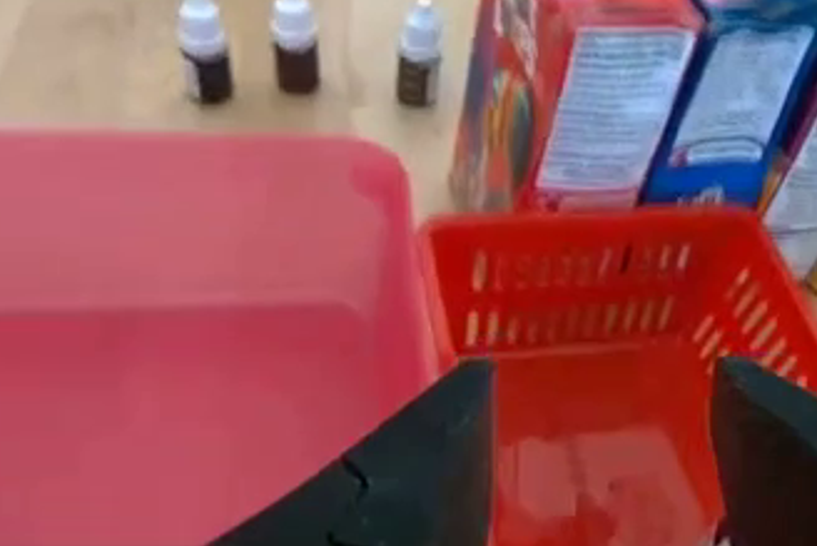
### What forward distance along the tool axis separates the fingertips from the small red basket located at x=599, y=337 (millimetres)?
About 162 millimetres.

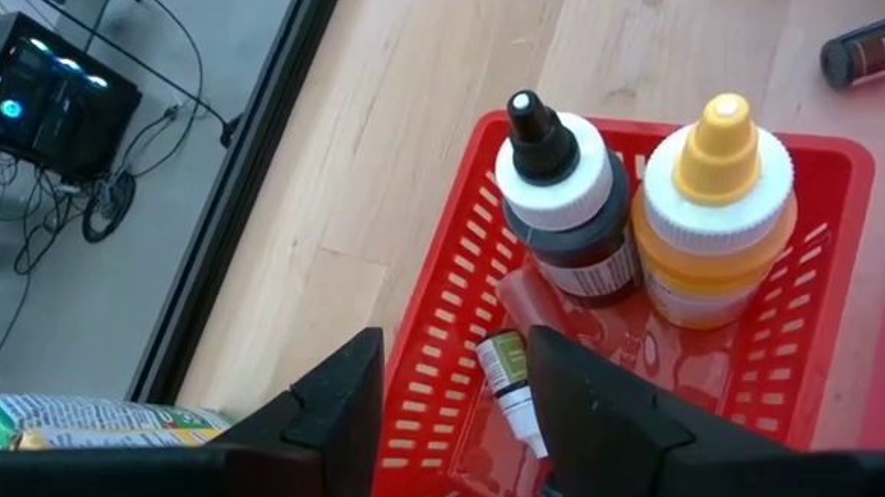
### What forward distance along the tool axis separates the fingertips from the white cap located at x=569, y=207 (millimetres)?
About 15 millimetres.

